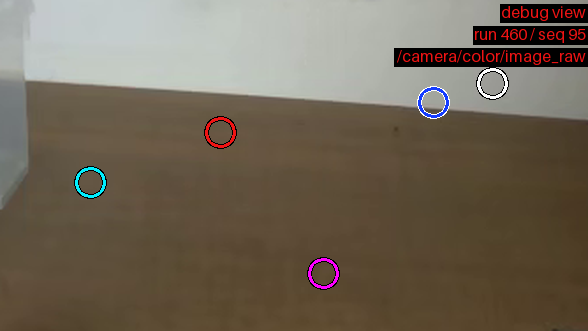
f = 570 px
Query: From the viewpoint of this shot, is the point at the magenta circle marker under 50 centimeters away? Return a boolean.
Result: true
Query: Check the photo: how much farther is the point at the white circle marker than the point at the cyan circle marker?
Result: Roughly 16.6 centimeters farther from the camera.
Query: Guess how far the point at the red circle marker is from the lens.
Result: The camera is 54.2 centimeters from the point at the red circle marker.
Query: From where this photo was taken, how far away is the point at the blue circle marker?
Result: About 62.7 centimeters.
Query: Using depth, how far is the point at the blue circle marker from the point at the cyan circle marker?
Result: Around 36.9 centimeters, point to point.
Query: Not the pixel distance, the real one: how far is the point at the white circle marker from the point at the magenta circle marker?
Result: Somewhere around 33.8 centimeters.
